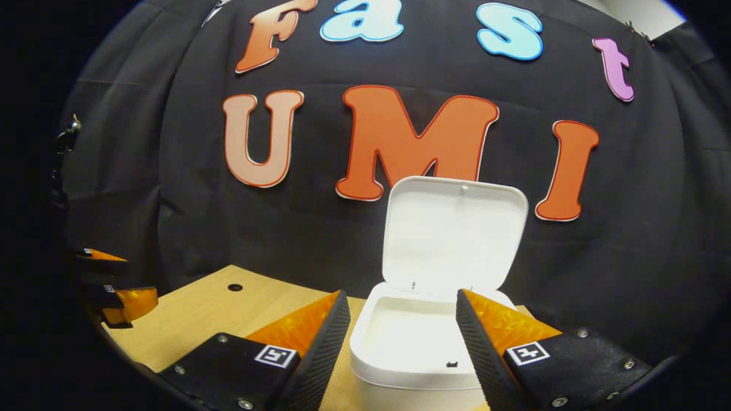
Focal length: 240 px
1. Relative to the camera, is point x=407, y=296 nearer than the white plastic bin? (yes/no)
No
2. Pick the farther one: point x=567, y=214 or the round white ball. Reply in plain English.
I don't see any round white ball in this image.
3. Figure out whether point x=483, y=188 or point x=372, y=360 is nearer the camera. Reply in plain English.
Point x=372, y=360 is nearer.
